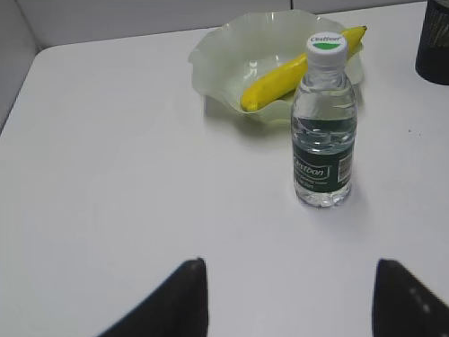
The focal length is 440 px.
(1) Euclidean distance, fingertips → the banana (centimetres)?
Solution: 44.5 cm
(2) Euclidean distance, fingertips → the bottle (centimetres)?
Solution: 25.2 cm
